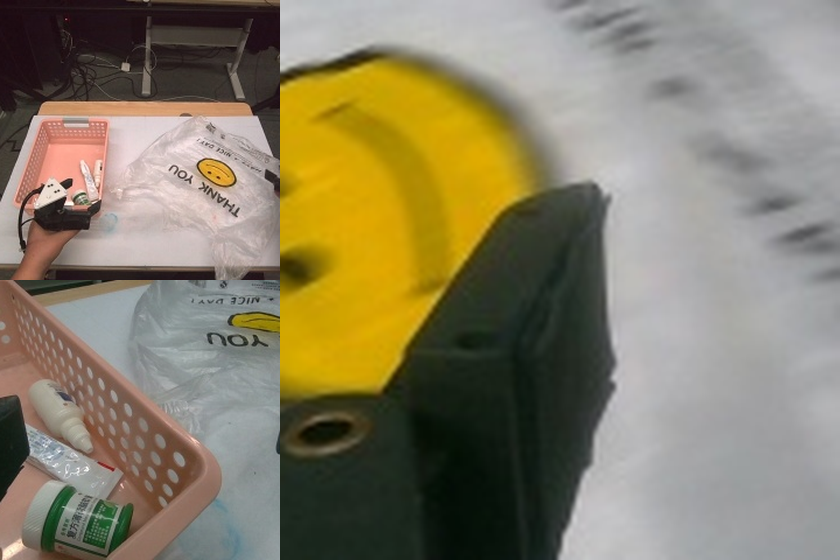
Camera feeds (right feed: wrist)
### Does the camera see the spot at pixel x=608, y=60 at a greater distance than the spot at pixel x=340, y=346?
yes

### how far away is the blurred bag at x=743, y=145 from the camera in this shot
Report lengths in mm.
219 millimetres

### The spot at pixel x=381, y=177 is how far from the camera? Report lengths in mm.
238 millimetres

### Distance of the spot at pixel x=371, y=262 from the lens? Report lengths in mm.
222 millimetres

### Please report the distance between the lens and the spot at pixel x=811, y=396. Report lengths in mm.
178 millimetres

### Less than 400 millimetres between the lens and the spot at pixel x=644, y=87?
yes

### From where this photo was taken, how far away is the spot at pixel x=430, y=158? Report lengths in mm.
238 millimetres

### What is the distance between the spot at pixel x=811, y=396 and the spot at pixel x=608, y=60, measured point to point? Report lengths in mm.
108 millimetres

